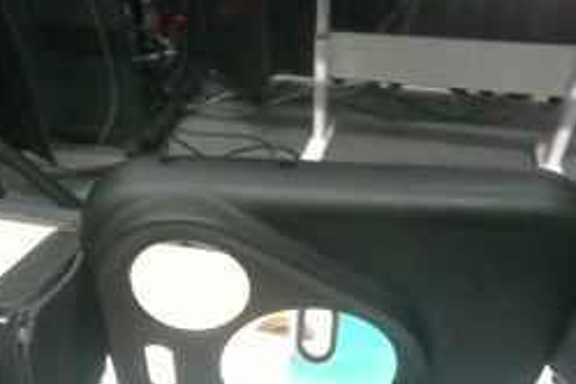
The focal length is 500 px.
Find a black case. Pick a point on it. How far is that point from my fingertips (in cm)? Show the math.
Where the fingertips would meet: at (309, 246), depth: about 11.2 cm
Black case: at (445, 253), depth: about 7.2 cm
Ahead = object depth - fingertip depth = 7.2 - 11.2 = -4.0 cm
Right of the fingertips: about 1.6 cm
Down from the fingertips: about -0.1 cm
Straight-line distance = sqrt(ahead^2 + right^2 + down^2) = sqrt((-4.0)^2 + 1.6^2 + (-0.1)^2) = 4.3 cm
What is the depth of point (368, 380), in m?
0.08
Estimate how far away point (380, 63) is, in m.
1.57
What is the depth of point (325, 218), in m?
0.07
